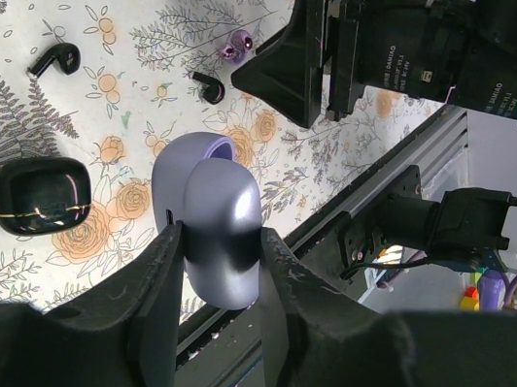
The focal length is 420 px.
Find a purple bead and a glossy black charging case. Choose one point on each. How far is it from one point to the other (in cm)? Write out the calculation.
Purple bead: at (242, 38), depth ≈ 35.0 cm
Glossy black charging case: at (42, 183), depth ≈ 23.2 cm
Difference in the image plane ≈ 16.9 cm
Depth difference = 35.0 - 23.2 = 11.8 cm
Total distance = sqrt(difference in the image plane^2 + depth difference^2) = sqrt(16.9^2 + 11.8^2) = 20.6 cm
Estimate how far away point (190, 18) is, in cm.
31.4
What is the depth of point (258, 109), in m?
0.37
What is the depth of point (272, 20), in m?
0.37
